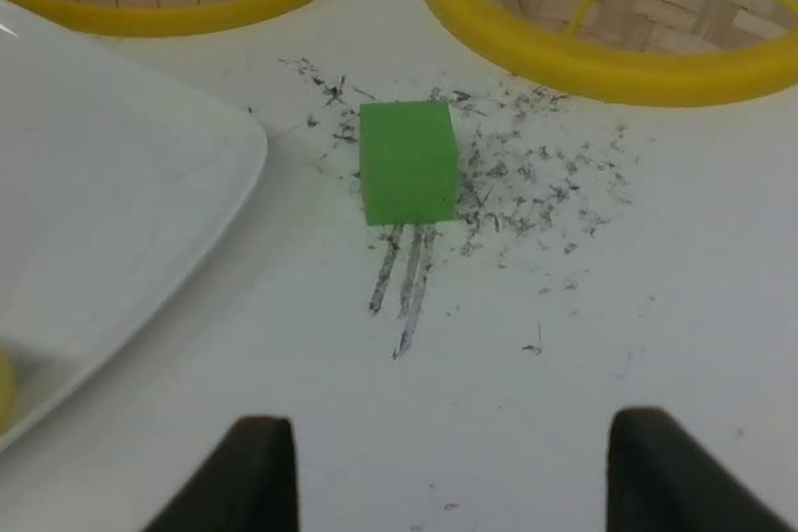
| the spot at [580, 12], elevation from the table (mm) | 22 |
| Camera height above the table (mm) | 323 |
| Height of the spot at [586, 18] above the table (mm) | 21 |
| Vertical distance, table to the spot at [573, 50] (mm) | 18 |
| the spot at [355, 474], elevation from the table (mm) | 0 |
